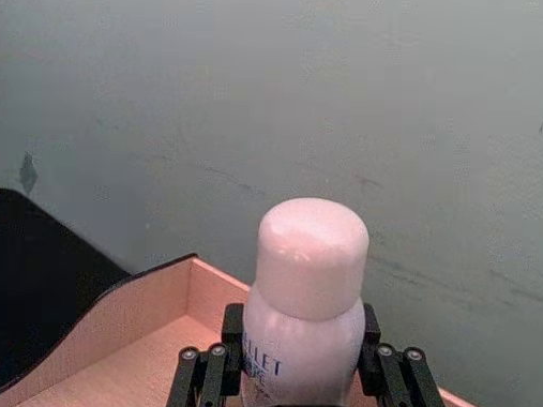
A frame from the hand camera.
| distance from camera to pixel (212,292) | 34 centimetres |
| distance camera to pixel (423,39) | 28 centimetres |
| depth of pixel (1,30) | 68 centimetres |
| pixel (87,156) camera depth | 59 centimetres |
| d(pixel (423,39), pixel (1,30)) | 70 centimetres |
